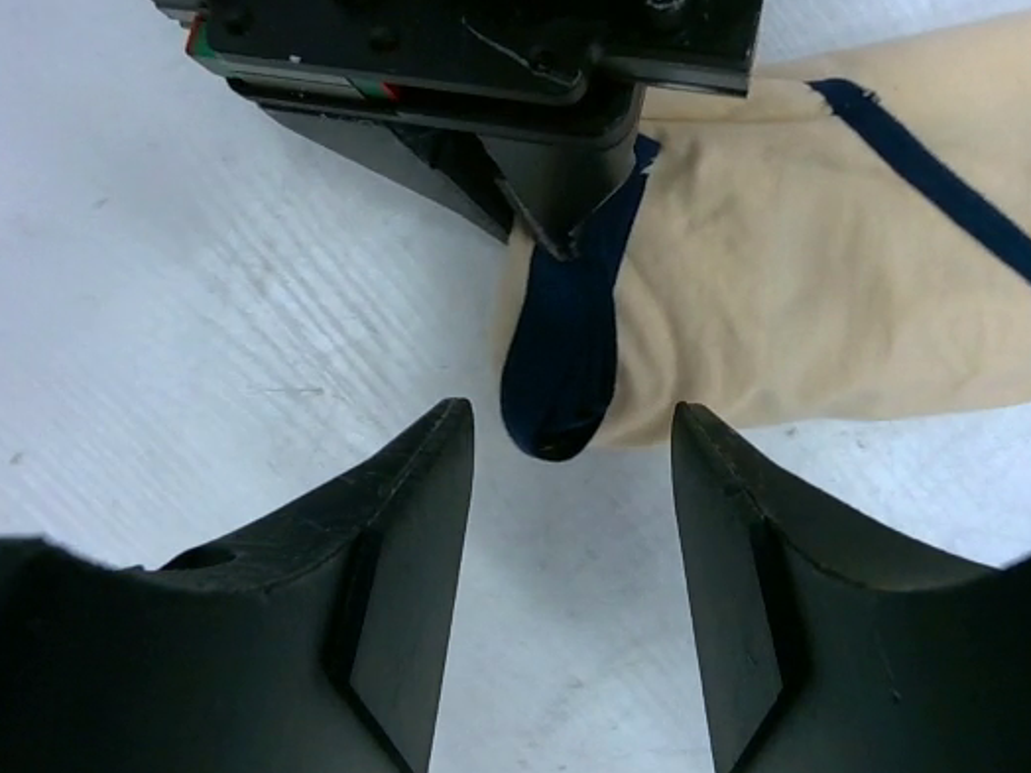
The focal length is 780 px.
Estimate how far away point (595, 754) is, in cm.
21.3
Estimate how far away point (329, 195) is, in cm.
18.6
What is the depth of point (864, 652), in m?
0.052
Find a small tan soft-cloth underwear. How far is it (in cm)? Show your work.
Position in the image: (801, 280)
Edge pixels: (825, 56), (901, 416)
Apparent size = √((901 − 825)² + (416 − 56)²) = 368 px
True size ≈ 9.5 cm
Depth = focal length × true size / apparent size = 780 × 9.5 / 368 = 20.1 cm
